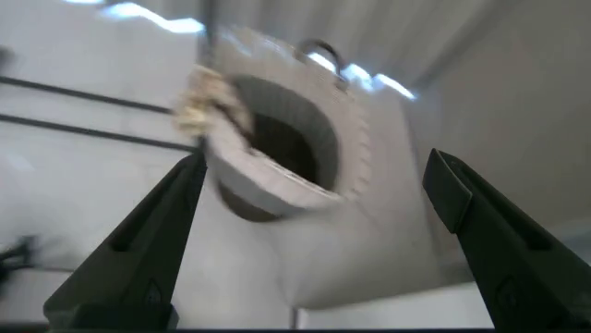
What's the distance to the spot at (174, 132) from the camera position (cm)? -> 106.9 centimeters
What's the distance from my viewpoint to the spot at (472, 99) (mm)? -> 1176 millimeters
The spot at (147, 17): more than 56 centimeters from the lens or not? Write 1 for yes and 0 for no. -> 1
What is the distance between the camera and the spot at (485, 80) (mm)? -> 1144 millimeters
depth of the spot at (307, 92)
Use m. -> 0.875 meters
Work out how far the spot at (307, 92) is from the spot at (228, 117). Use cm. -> 33.3 centimeters
